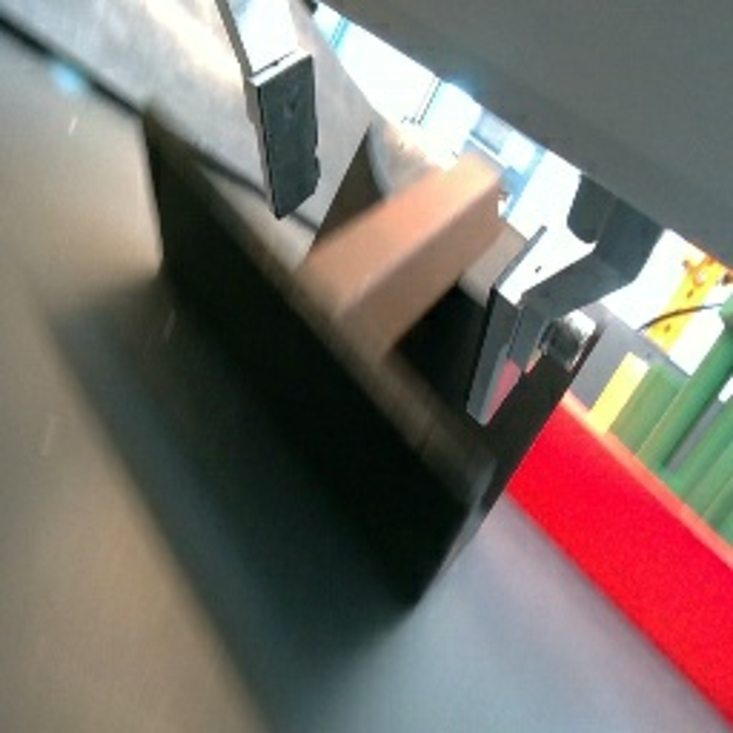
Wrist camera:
Input: At what distance from the camera does pixel (382, 482) appear in millimeters?
Output: About 102 millimetres
Input: How far away does pixel (213, 674) sit from the point where this was shot in millimeters?
Output: About 66 millimetres
Input: Report the depth value at pixel (722, 356). (in millimeters)
Output: About 239 millimetres
Input: What's the distance from my viewpoint to pixel (433, 256) in millimeters?
Output: About 143 millimetres
Input: Given pixel (376, 227) and pixel (671, 574), return the one closer to the camera.
Output: Pixel (376, 227)
Input: Determine the distance from pixel (625, 459) to pixel (433, 256). (in millimeters)
Output: About 157 millimetres
